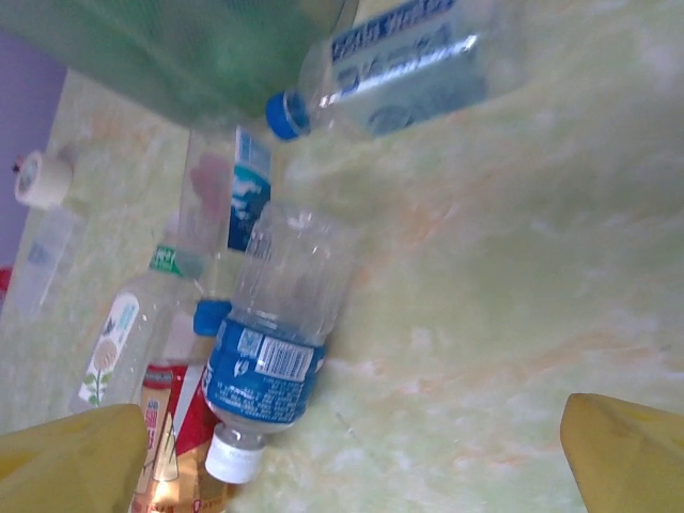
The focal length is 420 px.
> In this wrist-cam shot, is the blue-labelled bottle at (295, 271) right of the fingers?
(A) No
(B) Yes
A
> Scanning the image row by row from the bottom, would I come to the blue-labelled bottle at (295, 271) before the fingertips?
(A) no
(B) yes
A
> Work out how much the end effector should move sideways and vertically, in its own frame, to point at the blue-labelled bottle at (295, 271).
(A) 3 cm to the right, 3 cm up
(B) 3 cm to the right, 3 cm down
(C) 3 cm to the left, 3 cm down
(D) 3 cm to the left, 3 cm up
C
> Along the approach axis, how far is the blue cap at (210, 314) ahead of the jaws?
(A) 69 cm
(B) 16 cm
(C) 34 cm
B
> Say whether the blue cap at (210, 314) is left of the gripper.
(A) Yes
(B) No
A
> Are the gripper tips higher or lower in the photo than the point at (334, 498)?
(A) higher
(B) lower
A
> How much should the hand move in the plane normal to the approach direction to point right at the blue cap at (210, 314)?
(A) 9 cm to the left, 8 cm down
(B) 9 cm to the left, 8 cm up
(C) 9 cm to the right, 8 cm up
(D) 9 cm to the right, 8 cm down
A
